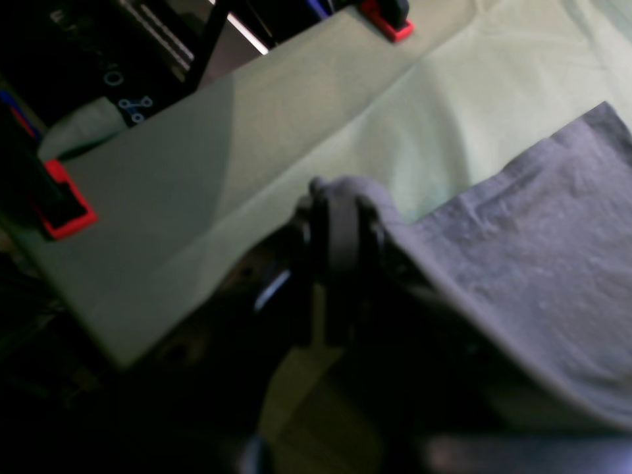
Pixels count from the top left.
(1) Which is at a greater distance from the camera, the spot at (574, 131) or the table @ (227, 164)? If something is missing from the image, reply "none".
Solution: the spot at (574, 131)
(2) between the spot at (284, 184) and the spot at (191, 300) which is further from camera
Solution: the spot at (284, 184)
